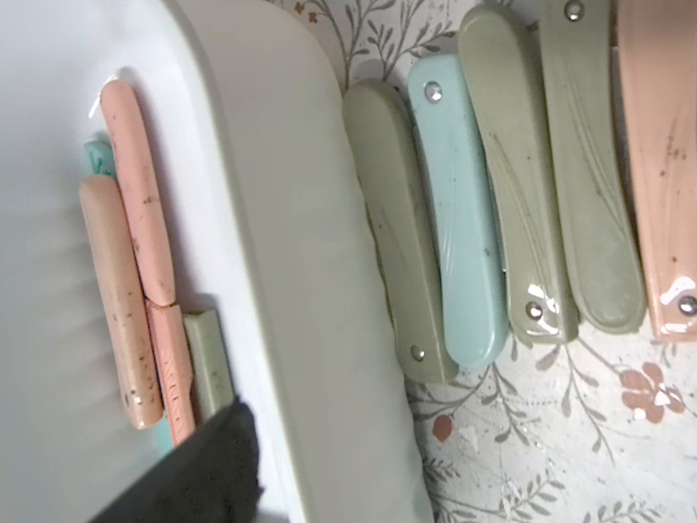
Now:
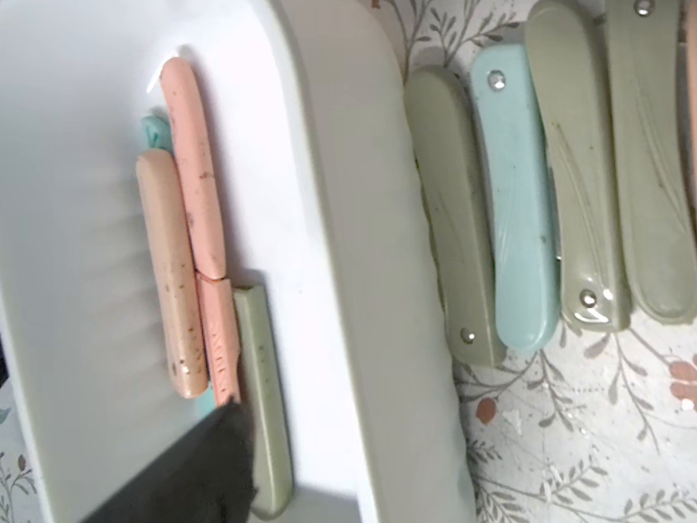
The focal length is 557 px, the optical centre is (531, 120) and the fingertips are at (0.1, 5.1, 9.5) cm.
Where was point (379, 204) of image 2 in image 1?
[317, 223]
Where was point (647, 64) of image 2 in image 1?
[579, 69]
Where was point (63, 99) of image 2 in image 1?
out of view
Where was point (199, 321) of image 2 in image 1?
[151, 349]
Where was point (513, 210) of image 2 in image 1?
[455, 223]
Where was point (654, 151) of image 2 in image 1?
[590, 158]
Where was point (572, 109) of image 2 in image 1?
[508, 118]
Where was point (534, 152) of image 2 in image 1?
[474, 164]
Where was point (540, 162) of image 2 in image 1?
[480, 174]
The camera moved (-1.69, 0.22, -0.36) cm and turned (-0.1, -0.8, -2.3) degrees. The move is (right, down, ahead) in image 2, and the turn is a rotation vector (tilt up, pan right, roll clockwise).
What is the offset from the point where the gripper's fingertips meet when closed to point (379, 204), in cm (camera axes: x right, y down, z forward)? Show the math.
Match in image 1: (317, 223)
Lens distortion: small
Without the rotation = (317, 223) rotated by (0.1, 0.8, 2.3) degrees = (322, 213)
Shift in x = 322 - 379 = -57 px
Pixels from centre = 322 - 531 = -209 px
Depth = (focal length * move right - pixels from centre * move ahead) / shift = (557 * (-1.69) - (-209) * (-0.36)) / (-57) = (-941.33 - 75.24) / (-57) = -1016.57 / (-57) = 17.8 cm
Right of the camera: about -4.9 cm
Down from the camera: about 2.5 cm
Offset = (right, down, depth) - fingertips = (-4.9, 2.5, 17.8) - (0.1, 5.1, 9.5) = (-5.0, -2.6, 8.3) cm
Between the fingers? no
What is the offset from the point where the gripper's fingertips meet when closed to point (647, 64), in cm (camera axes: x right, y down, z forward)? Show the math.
Match in image 1: (579, 69)
Lens distortion: small
Without the rotation = (579, 69) rotated by (0.1, 0.8, 2.3) degrees = (589, 70)
Shift in x = 589 - 647 = -58 px
Pixels from centre = 589 - 531 = 58 px
Depth = (focal length * move right - pixels from centre * move ahead) / shift = (557 * (-1.69) - 58 * (-0.36)) / (-58) = (-941.33 - (-20.88)) / (-58) = -920.45 / (-58) = 15.9 cm
Right of the camera = (x - centre x) * depth / focal length = (647 - 531) * 15.9 / 557 = 3.3 cm
Down from the camera = (y - centre y) * depth / focal length = (64 - 120) * 15.9 / 557 = -1.6 cm
Offset = (right, down, depth) - fingertips = (3.3, -1.6, 15.9) - (0.1, 5.1, 9.5) = (3.2, -6.7, 6.4) cm
Between the fingers? no
